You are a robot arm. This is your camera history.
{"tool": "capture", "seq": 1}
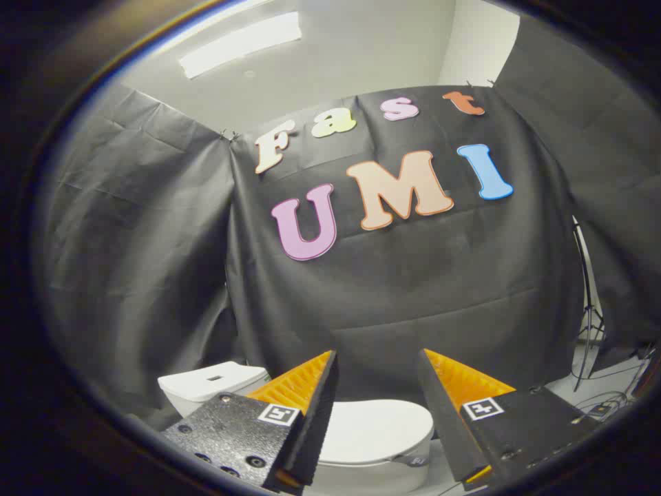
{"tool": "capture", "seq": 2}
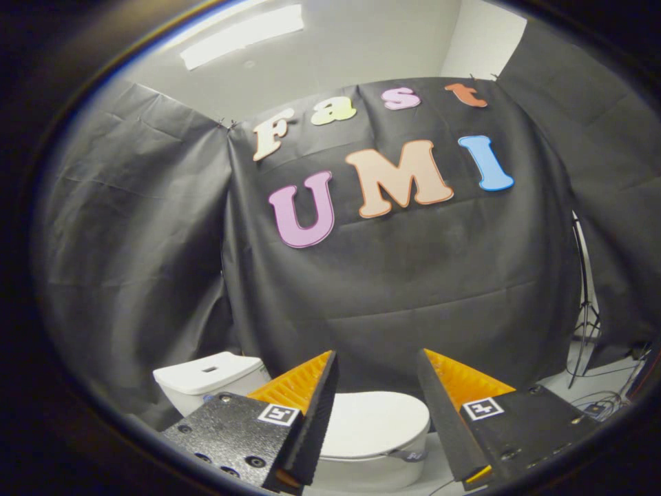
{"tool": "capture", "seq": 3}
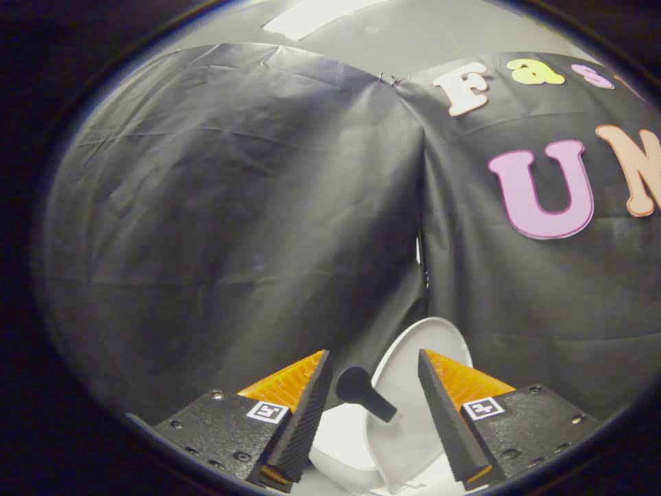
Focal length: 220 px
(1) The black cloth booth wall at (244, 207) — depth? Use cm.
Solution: 40.9 centimetres
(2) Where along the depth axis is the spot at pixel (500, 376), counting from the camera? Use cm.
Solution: 36.2 centimetres
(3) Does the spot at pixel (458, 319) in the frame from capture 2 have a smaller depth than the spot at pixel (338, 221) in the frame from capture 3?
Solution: no
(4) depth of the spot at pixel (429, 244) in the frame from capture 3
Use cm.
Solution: 57.7 centimetres
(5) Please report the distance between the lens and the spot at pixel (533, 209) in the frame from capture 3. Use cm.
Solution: 39.1 centimetres
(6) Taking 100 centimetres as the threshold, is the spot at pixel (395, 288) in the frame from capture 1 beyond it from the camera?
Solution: no
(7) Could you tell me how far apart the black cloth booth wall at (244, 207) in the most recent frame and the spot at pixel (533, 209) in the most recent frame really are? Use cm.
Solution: 69.9 centimetres
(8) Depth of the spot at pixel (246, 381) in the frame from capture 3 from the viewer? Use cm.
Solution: 30.8 centimetres
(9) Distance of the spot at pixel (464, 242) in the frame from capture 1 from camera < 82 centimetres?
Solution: yes
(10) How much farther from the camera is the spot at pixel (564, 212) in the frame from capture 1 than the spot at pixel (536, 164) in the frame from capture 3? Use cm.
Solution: 16.2 centimetres
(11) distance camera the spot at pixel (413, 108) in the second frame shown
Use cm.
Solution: 85.1 centimetres
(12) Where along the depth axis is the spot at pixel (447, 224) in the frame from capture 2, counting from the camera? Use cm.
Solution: 67.0 centimetres
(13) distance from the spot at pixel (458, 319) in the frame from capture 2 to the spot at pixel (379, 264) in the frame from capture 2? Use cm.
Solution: 33.4 centimetres
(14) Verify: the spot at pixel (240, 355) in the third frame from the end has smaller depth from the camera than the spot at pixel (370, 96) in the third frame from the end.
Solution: yes
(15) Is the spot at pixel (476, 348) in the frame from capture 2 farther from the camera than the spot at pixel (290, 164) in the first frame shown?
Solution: no
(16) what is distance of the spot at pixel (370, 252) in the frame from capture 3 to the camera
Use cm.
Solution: 47.8 centimetres
